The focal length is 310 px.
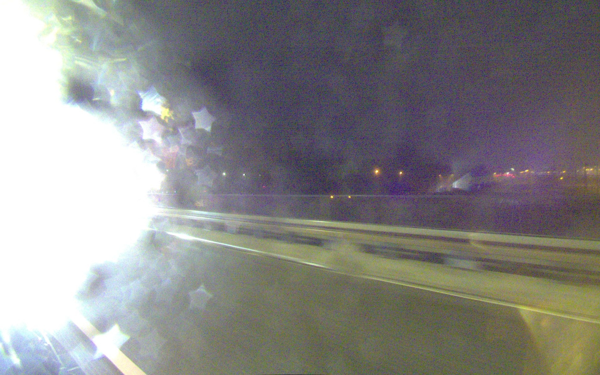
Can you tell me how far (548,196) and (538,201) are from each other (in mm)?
193

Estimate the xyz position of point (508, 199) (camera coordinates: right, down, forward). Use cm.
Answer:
(475, 28, 694)

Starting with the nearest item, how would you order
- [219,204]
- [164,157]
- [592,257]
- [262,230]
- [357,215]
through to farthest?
[592,257], [262,230], [357,215], [219,204], [164,157]

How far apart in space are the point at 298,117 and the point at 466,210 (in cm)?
676

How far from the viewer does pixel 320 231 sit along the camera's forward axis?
6.77 m

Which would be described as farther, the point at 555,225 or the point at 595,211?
the point at 555,225

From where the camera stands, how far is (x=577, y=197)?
20.4 feet

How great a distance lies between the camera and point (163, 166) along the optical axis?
3036 inches

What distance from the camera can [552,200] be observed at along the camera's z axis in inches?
255

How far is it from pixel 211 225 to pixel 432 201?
687 cm

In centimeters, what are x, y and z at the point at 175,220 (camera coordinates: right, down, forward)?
(-476, 132, 1240)

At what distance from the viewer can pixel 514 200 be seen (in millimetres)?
6931

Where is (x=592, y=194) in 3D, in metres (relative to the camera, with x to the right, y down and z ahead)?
(5.76, 0.15, 6.04)

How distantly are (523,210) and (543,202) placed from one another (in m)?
0.39

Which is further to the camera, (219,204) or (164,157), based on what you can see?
(164,157)

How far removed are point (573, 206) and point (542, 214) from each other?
52cm

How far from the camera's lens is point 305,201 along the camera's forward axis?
11.1m

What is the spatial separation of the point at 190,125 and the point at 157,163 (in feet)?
266

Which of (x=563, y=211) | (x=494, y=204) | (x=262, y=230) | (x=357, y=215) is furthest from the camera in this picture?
(x=357, y=215)

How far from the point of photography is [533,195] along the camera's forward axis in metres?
6.72

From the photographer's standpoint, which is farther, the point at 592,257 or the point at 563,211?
the point at 563,211

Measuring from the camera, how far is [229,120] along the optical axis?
2560 mm

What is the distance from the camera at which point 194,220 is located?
1075 centimetres
